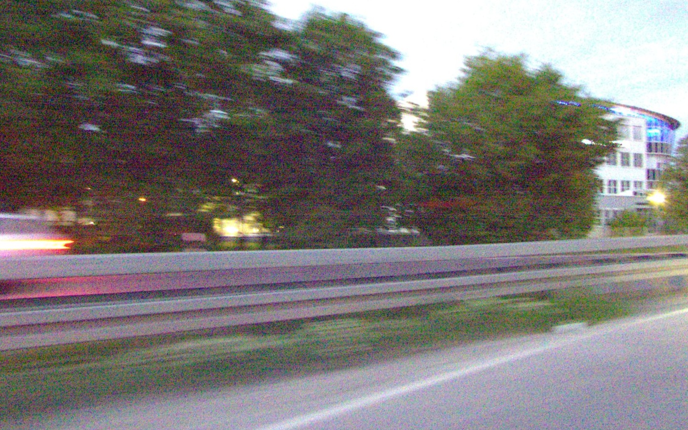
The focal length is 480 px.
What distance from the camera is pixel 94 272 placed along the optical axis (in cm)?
448

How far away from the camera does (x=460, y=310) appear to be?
255 inches

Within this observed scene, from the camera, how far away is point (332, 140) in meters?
18.8

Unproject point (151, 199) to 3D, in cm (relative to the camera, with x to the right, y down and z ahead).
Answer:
(-655, -52, 1595)

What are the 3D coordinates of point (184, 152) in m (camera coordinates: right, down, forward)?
(-5.80, -2.17, 17.08)

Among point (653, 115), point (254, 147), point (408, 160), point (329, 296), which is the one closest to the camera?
point (329, 296)

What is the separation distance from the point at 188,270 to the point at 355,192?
15.4 meters

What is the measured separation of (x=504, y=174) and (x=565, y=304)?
61.7ft

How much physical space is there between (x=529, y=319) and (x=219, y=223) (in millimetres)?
33226

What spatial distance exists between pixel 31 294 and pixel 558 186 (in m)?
25.8

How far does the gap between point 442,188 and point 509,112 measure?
5.04 meters

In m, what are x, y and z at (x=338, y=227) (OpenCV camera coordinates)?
(-0.26, 0.48, 19.69)

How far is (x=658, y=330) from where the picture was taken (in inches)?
285

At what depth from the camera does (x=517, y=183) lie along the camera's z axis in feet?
86.3

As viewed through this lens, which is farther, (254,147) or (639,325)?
(254,147)

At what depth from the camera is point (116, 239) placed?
53.8 feet

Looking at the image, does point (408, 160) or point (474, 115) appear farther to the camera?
point (408, 160)

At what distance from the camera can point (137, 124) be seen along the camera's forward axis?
50.8ft

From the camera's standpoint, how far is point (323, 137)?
62.6ft

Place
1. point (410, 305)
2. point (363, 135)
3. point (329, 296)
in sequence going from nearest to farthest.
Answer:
point (329, 296)
point (410, 305)
point (363, 135)

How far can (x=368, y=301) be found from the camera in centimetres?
592

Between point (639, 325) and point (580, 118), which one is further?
point (580, 118)

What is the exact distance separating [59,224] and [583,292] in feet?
32.7
